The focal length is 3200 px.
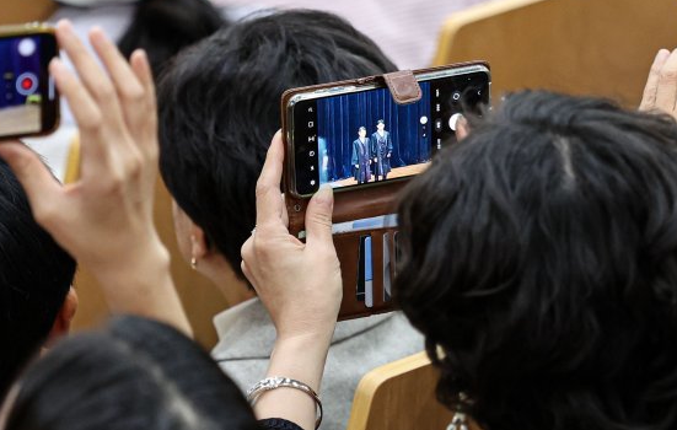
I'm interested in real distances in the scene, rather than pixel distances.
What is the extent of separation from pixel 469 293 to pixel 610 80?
9.05 feet

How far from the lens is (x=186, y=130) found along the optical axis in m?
3.56

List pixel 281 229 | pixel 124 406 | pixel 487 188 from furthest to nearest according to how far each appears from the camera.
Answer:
pixel 281 229
pixel 487 188
pixel 124 406

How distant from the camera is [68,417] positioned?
6.55ft

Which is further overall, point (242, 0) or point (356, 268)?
point (242, 0)

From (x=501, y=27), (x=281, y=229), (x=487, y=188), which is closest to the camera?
(x=487, y=188)

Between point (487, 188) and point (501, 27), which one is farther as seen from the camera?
point (501, 27)

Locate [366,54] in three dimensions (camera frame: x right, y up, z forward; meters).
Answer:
(0.03, 0.18, 3.68)

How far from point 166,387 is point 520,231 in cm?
42

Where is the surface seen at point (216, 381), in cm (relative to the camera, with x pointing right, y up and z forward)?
(-8, -11, 211)

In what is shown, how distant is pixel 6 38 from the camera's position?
2.76 meters

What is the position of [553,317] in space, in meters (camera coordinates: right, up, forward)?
(0.16, -0.08, 2.35)

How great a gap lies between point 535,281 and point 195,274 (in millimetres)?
2329

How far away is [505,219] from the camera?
94.2 inches

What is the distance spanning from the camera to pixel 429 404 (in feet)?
10.8

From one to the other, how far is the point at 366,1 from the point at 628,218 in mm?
3103

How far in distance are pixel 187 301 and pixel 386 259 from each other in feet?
5.10

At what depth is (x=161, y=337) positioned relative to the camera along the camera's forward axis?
2151mm

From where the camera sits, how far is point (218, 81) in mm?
3550

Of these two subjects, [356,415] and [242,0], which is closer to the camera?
[356,415]

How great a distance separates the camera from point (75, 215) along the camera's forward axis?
8.54 ft

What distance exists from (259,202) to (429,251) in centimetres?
64

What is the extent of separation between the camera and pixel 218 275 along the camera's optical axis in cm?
371
